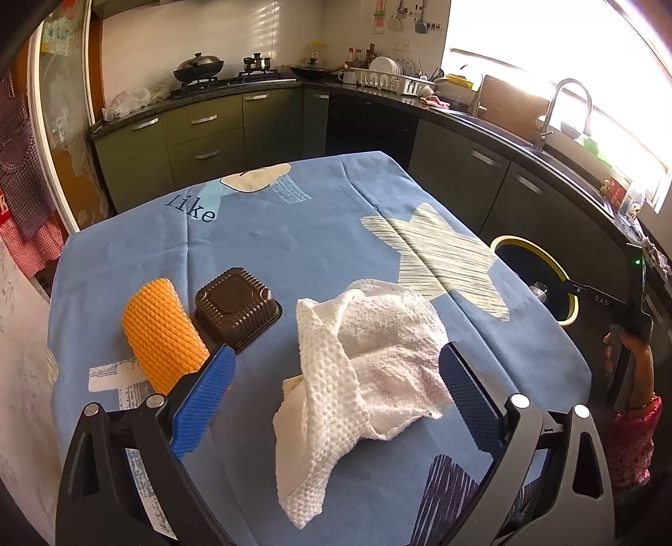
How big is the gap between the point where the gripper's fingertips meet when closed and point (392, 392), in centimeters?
6.3

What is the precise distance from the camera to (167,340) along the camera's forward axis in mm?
168

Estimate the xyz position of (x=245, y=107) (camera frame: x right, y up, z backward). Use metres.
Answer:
(-0.496, 0.954, -1.171)

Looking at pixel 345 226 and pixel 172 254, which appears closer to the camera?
pixel 172 254

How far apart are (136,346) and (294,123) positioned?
1616 mm

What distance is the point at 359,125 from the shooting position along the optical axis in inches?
42.97

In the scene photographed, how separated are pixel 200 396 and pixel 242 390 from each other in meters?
0.116

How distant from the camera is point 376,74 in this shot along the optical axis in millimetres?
1092

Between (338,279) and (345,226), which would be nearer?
(338,279)

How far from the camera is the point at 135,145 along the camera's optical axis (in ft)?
3.005

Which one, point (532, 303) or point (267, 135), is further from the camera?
point (267, 135)

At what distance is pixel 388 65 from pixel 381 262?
4.841 ft

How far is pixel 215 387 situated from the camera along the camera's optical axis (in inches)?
3.55

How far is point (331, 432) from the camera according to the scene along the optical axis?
4.30 inches

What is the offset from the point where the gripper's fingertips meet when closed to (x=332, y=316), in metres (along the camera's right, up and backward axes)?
(0.000, 0.009, -0.033)

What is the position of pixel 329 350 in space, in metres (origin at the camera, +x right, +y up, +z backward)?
(-0.002, -0.037, -0.126)

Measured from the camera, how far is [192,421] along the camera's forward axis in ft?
0.225

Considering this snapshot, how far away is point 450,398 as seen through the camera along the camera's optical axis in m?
0.146

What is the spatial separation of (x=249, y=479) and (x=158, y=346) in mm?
122

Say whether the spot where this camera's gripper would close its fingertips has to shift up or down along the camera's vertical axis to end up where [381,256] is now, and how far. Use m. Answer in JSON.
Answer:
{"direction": "up", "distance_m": 0.059}

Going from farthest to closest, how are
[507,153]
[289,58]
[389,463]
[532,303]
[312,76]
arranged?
[289,58] > [312,76] > [507,153] > [532,303] > [389,463]

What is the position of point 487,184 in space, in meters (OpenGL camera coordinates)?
(0.524, 0.314, -0.727)

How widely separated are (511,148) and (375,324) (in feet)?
2.612

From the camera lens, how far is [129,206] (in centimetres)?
109.8

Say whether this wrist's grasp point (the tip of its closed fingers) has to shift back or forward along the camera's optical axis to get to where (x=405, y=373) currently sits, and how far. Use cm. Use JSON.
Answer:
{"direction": "forward", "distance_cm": 3.3}

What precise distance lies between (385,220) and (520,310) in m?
0.220

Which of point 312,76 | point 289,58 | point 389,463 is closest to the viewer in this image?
point 389,463
